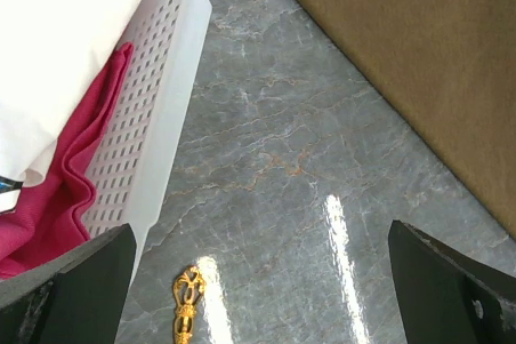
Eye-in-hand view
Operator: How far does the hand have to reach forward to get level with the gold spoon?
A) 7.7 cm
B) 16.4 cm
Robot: A)
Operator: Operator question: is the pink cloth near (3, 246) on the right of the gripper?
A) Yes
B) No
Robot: B)
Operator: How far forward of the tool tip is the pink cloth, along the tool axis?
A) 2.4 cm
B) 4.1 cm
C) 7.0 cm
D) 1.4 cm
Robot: B)
